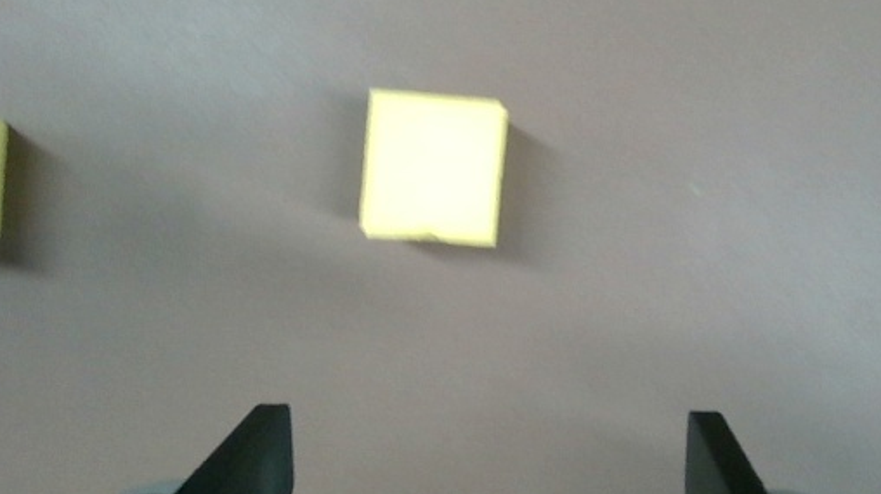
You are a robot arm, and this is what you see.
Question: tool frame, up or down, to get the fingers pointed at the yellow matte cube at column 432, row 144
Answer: up

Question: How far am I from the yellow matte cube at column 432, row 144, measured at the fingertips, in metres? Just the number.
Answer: 0.161

